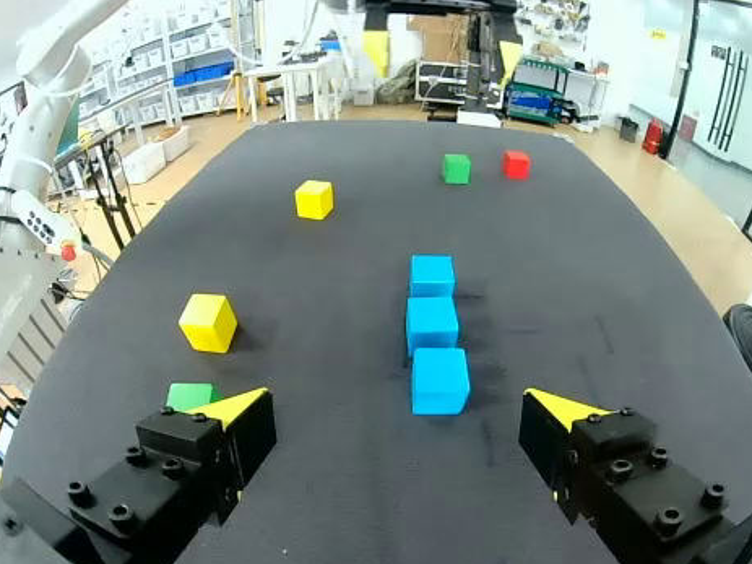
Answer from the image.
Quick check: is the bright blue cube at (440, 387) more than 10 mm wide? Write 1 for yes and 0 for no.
1

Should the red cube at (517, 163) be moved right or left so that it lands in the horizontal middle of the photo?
left

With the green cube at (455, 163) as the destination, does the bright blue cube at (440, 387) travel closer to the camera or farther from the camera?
farther

